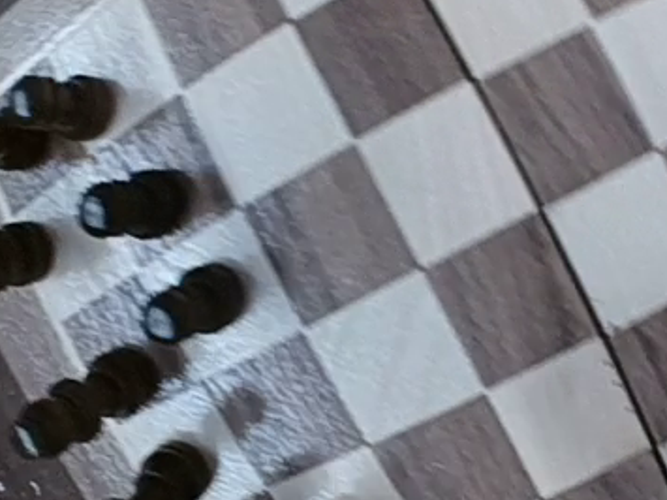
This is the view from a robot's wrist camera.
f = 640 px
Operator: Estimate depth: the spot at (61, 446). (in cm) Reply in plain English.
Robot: 12.1 cm from the camera.
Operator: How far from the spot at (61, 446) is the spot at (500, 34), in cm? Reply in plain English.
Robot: Straight line: 12.5 cm.
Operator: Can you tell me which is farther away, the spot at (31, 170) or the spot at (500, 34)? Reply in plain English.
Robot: The spot at (31, 170).
